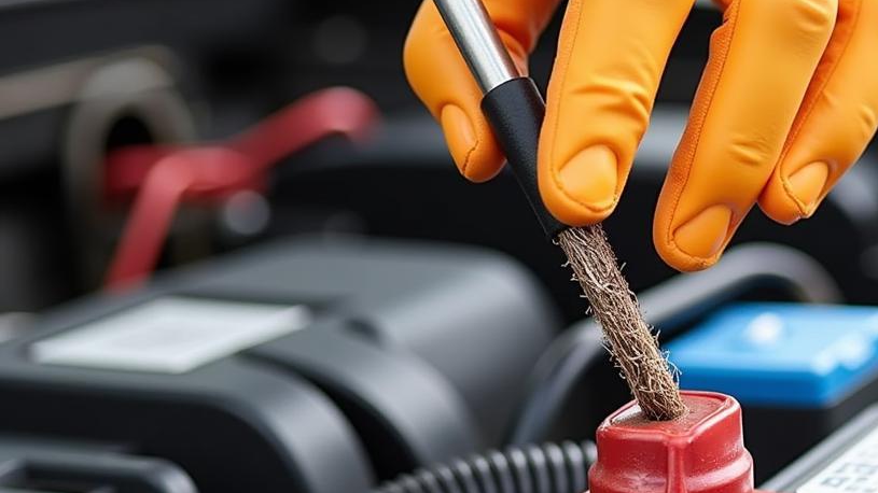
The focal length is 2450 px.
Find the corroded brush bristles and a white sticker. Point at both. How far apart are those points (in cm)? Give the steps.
Corroded brush bristles: pixel (623, 323), depth ~ 62.2 cm
White sticker: pixel (170, 336), depth ~ 87.1 cm
Gap in the image plane ~ 15.3 cm
Depth gap = 87.1 - 62.2 = 24.9 cm
Total distance = sqrt(gap in the image plane**2 + depth gap**2) = sqrt(15.3**2 + 24.9**2) = 29.2 cm
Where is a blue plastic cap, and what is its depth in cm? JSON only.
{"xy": [788, 351], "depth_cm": 82.9}
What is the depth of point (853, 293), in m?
1.057
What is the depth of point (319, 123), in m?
1.237
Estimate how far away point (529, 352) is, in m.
0.953
